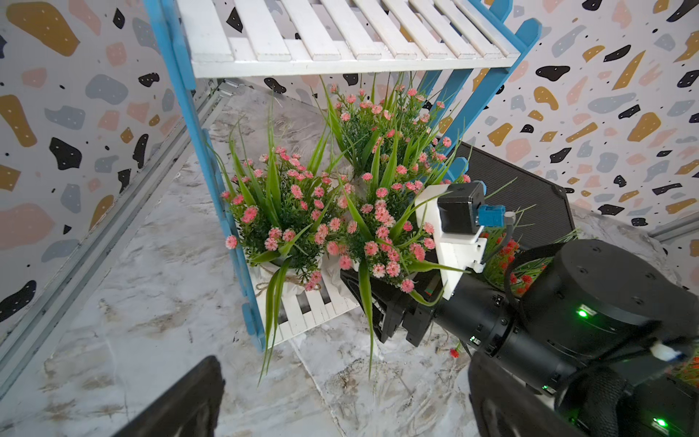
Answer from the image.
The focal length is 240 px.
The off-center distance of the rack at (x=474, y=41) from the gripper centerline is 10.9 cm right.
The gripper, to aim squarely at the rack at (x=474, y=41), must move in the image up.
In the pointing direction, the distance still to close between the jaws and the rack at (x=474, y=41) is 18.6 cm.
